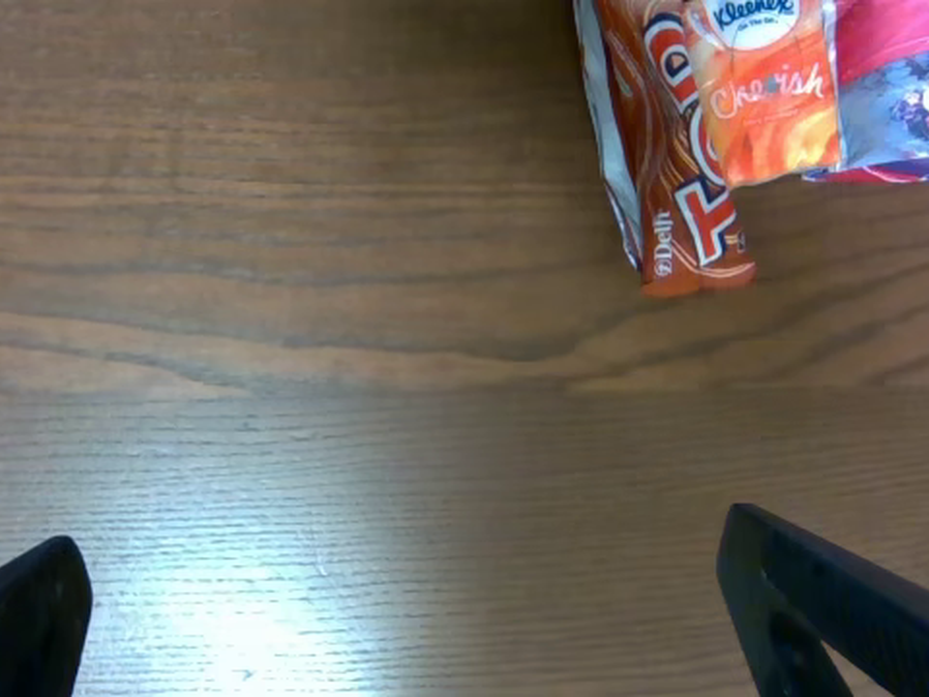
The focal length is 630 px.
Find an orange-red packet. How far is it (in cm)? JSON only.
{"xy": [757, 39], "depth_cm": 23.4}
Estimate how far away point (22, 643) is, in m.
0.080
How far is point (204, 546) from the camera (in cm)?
27.2
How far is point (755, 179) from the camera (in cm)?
24.5
